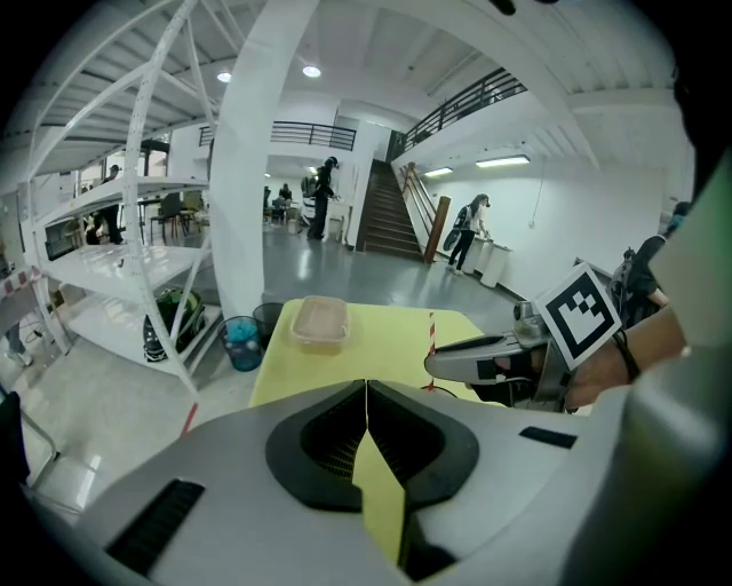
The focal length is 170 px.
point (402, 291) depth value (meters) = 1.87
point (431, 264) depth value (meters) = 3.12
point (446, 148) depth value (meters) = 2.71
